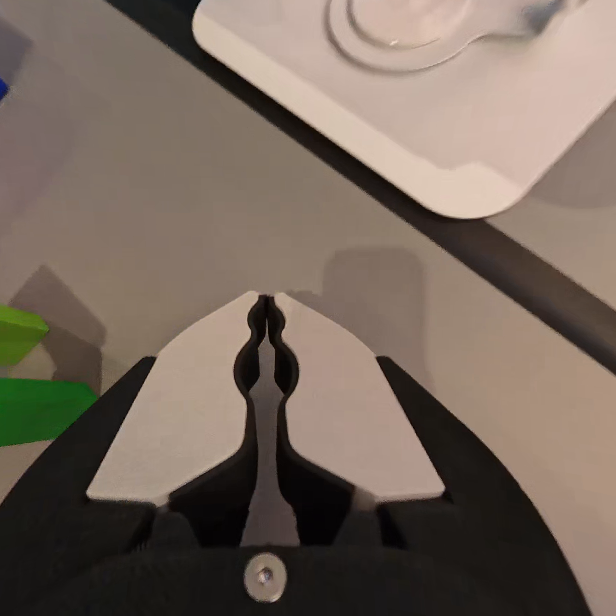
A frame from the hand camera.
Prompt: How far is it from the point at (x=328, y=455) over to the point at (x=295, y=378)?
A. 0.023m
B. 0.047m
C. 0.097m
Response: A

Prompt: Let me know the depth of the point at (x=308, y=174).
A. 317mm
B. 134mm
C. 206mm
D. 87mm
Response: C

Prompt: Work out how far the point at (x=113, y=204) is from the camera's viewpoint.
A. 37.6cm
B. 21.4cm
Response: B

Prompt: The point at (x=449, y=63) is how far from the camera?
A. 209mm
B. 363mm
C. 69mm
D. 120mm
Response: A

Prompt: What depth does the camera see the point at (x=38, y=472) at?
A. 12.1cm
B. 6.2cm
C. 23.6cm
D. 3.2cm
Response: B

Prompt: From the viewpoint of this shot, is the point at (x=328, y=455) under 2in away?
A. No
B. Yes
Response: A

